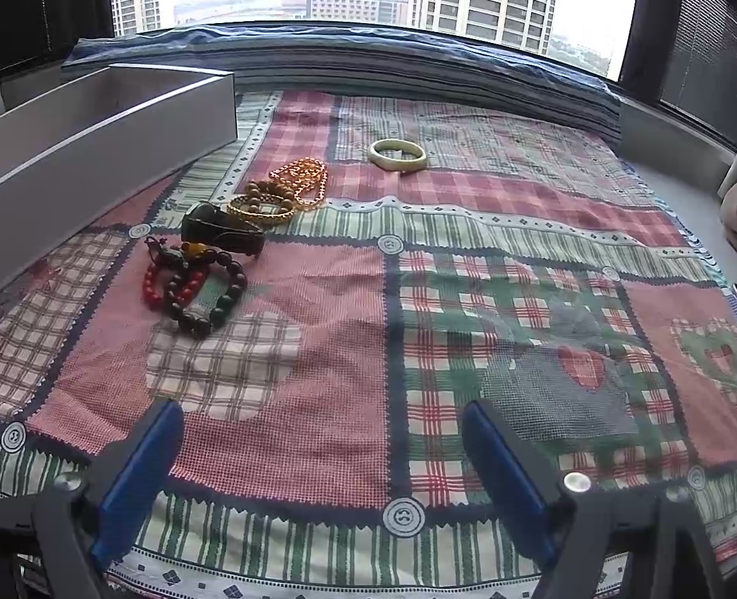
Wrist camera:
1. Find the long white box. Give the pixel, then the depth in inches.
(72, 180), 11.5 inches
2. How far is the spot at pixel (381, 70) from me, looking through this camera?
~24.5 inches.
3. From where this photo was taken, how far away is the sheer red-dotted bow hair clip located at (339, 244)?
I can't tell, because I don't see any sheer red-dotted bow hair clip.
4. What is the distance between the patchwork cloth located at (520, 244) and the spot at pixel (440, 473), measured point to point?
~10.1 inches.
